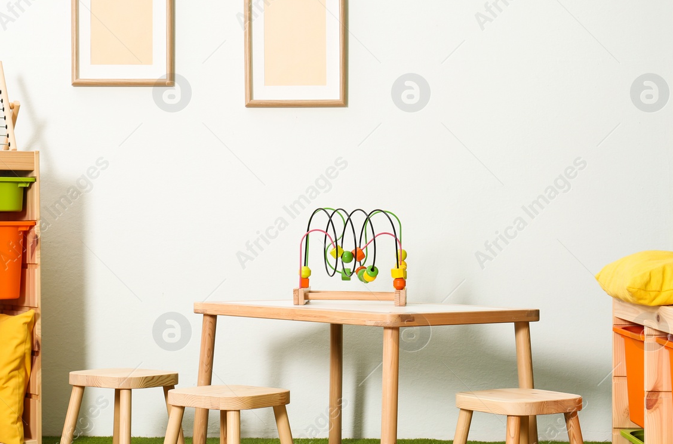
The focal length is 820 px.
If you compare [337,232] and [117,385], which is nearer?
[117,385]

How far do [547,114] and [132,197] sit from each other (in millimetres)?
1762

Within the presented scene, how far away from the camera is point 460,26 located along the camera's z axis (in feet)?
11.3

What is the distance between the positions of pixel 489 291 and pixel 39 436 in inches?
73.3

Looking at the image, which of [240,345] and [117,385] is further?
[240,345]

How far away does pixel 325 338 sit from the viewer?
3415mm

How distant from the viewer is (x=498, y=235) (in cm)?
344

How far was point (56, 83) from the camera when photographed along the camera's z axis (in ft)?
11.1

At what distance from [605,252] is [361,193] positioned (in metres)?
1.03

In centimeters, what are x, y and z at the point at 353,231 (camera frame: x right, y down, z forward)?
(6, 3, 298)

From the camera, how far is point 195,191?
3403 mm

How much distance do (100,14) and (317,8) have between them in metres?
0.91

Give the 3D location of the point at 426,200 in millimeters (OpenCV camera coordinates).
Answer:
(373, -88, 3435)

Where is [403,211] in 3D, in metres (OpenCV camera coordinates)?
(0.28, -0.04, 3.43)

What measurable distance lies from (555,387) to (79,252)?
2.04 m

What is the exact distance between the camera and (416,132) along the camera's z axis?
11.3 feet

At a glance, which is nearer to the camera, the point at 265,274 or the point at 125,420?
the point at 125,420

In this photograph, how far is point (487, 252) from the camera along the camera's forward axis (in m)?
3.44

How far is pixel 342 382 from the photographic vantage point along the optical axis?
3.40m

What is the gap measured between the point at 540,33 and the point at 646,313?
5.07 feet

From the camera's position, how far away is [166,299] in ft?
11.1
